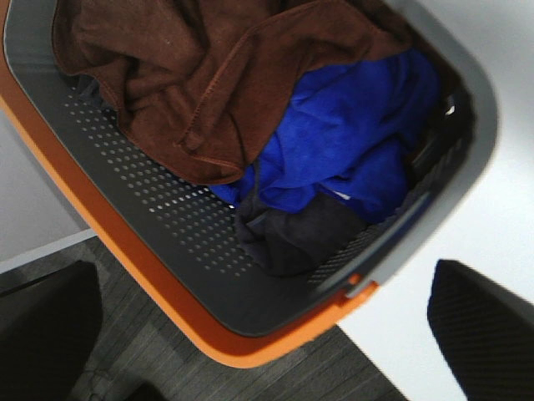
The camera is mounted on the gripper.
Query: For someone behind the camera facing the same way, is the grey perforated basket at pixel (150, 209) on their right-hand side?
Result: No.
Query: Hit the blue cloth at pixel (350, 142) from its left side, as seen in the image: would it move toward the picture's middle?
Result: No.
